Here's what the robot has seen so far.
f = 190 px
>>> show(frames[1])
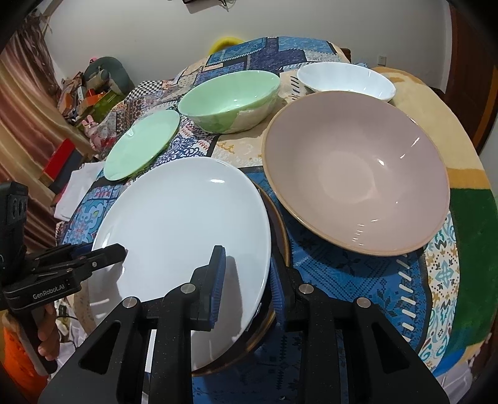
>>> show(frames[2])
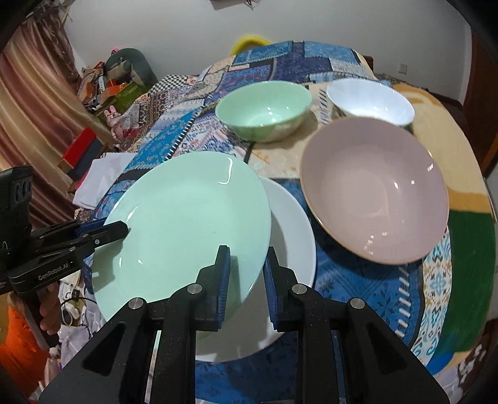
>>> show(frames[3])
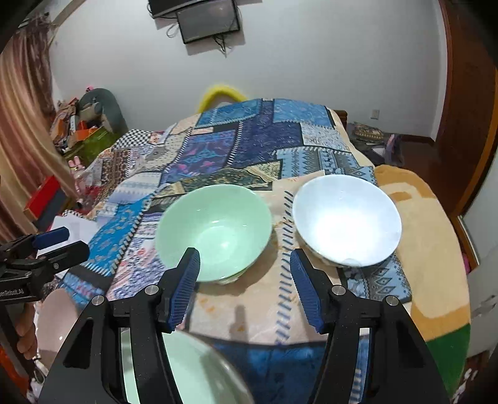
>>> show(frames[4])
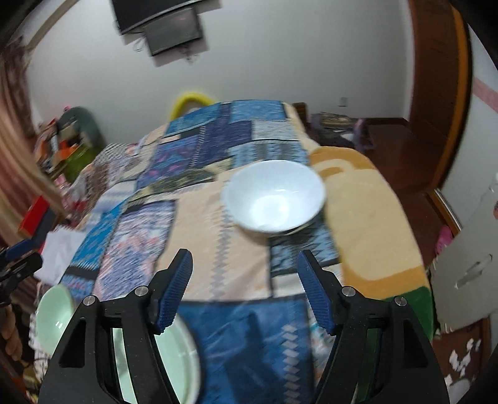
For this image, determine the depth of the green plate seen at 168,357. 15.9 cm.
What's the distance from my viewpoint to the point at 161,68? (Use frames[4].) About 104.9 cm from the camera.
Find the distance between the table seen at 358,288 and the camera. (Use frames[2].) Around 13.1 cm.
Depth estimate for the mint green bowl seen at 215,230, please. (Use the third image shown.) 27.3 cm.
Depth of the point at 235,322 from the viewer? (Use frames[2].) Looks like 13.6 cm.
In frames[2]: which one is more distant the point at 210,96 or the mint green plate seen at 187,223 My answer is the point at 210,96.
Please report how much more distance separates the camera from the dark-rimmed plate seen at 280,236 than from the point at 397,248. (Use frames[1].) 4.3 cm.
